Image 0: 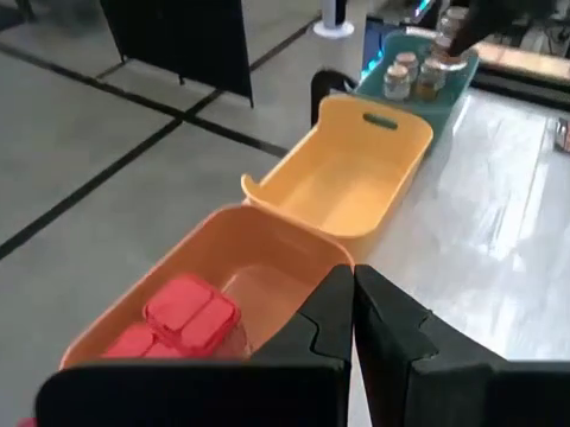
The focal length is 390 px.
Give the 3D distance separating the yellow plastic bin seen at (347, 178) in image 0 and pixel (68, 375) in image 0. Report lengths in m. 0.462 meters.
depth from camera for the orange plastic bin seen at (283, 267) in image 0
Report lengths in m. 0.378 meters.
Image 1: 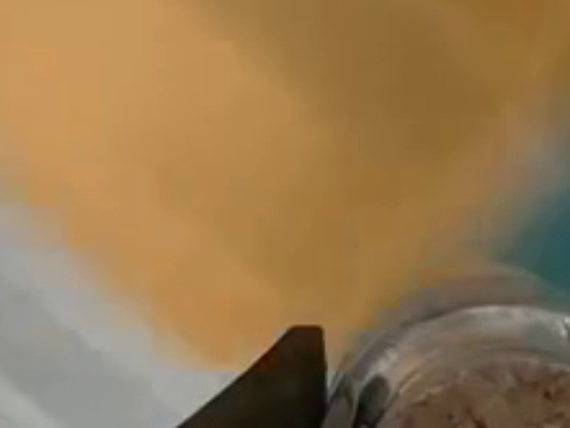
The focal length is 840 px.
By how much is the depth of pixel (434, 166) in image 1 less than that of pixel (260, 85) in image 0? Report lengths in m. 2.092 meters.
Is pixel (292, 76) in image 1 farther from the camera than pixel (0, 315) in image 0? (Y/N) N.
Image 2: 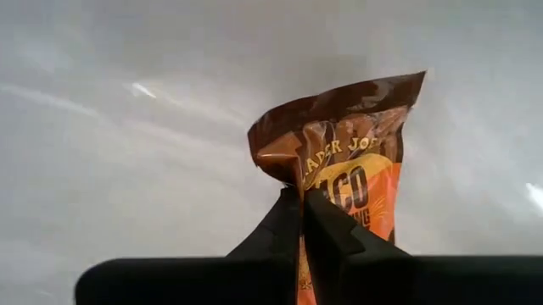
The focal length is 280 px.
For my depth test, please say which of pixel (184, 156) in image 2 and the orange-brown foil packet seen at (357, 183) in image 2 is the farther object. Pixel (184, 156) in image 2.
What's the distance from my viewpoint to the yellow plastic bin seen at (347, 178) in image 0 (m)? 0.484 meters.
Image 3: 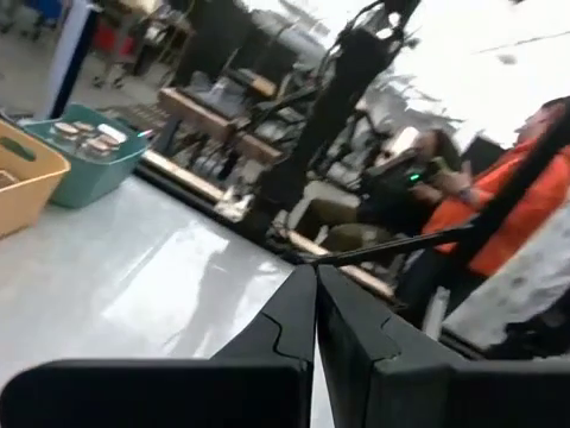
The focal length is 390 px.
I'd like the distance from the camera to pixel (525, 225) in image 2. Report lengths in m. 0.180 meters.
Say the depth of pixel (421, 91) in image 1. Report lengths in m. 0.275 meters.
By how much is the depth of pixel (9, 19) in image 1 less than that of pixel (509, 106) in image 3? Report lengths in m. 3.511 meters.
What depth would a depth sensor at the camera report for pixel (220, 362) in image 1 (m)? 0.270 meters.
